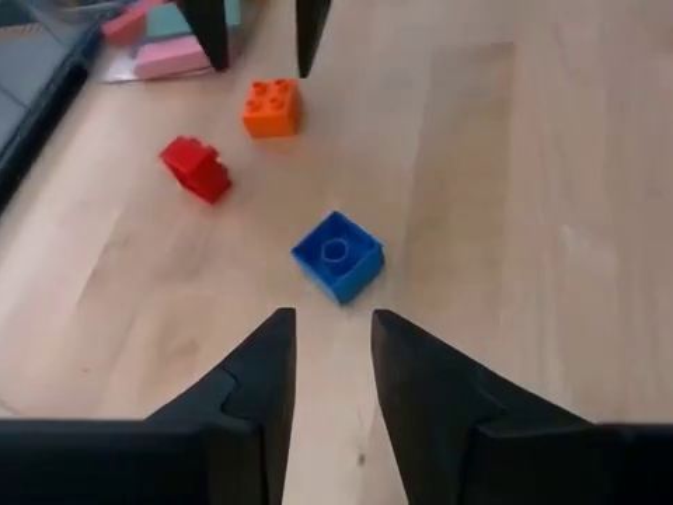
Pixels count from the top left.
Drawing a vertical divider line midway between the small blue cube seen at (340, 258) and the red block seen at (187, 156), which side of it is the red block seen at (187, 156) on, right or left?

left

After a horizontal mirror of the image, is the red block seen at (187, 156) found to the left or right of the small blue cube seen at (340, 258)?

right

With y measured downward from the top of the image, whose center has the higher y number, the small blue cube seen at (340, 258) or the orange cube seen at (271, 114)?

the small blue cube

